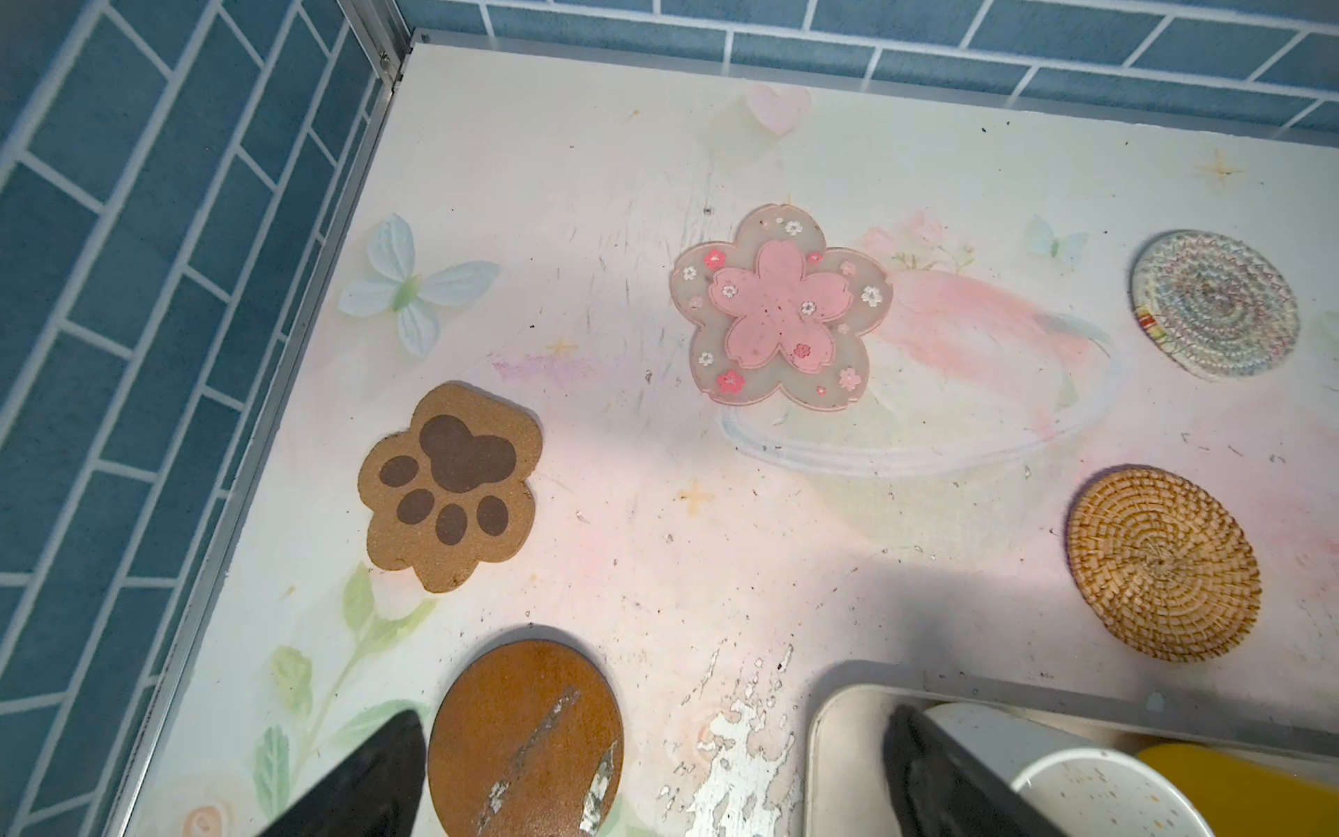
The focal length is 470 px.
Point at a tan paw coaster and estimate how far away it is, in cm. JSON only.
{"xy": [448, 498], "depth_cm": 30.3}
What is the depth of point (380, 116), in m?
0.426
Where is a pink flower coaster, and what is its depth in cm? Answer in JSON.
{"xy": [783, 300], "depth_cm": 33.5}
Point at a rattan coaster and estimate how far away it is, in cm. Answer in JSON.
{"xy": [1164, 570], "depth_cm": 28.4}
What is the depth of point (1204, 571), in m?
0.283
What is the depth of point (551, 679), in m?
0.271
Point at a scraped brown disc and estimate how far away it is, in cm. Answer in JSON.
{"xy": [527, 727], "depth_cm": 26.7}
